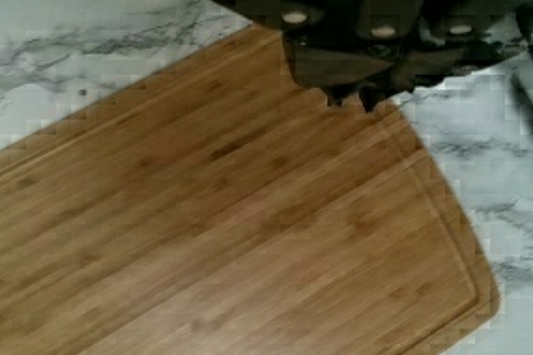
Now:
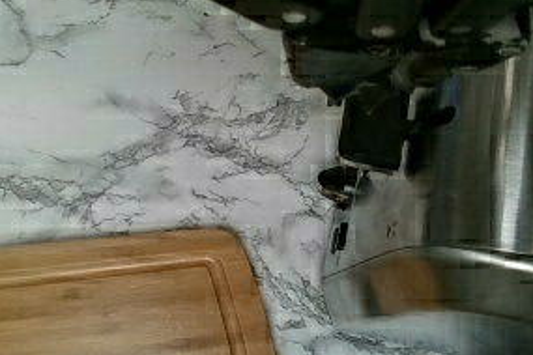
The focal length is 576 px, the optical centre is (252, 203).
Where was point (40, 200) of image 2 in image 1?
[154, 45]
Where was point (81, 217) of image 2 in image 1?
[189, 44]
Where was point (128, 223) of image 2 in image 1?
[221, 35]
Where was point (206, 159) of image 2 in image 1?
out of view
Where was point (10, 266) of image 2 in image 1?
[162, 85]
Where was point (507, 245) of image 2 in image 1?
out of view
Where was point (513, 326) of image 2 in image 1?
out of view
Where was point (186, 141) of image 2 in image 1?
out of view
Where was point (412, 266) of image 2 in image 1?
out of view
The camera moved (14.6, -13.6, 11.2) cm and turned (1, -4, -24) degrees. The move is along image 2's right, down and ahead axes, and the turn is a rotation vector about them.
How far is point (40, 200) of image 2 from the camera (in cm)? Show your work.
Match in image 1: (154, 45)
Lens distortion: small
With the camera's turn undone = (154, 45) rotated by (-1, 4, 24) degrees = (264, 39)
Parallax in x = 264 − 40 = 224 px
Pixels from centre = 264 − 252 = 12 px
Depth = (focal length × move right − pixels from centre × move ahead) / parallax = (576 × 14.6 − 12 × 11.2) / 224 = (8409.6 − 134.4) / 224 = 8275.2 / 224 = 36.9 cm
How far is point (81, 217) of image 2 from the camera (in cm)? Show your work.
Match in image 1: (189, 44)
Lens distortion: small
With the camera's turn undone = (189, 44) rotated by (-1, 4, 24) degrees = (296, 51)
Parallax in x = 296 − 81 = 215 px
Pixels from centre = 296 − 252 = 44 px
Depth = (focal length × move right − pixels from centre × move ahead) / parallax = (576 × 14.6 − 44 × 11.2) / 215 = (8409.6 − 492.8) / 215 = 7916.8 / 215 = 36.8 cm
